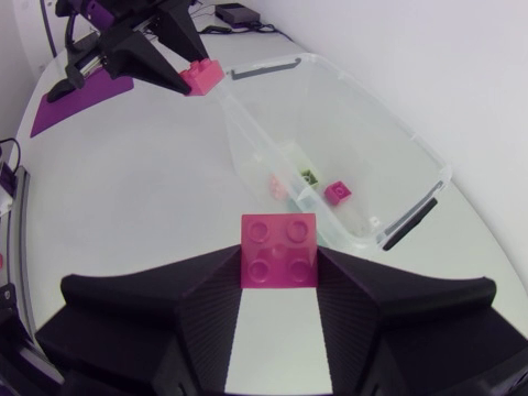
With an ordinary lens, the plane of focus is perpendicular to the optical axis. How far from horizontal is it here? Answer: roughly 33°
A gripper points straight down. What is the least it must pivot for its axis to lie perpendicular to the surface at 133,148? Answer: roughly 0°
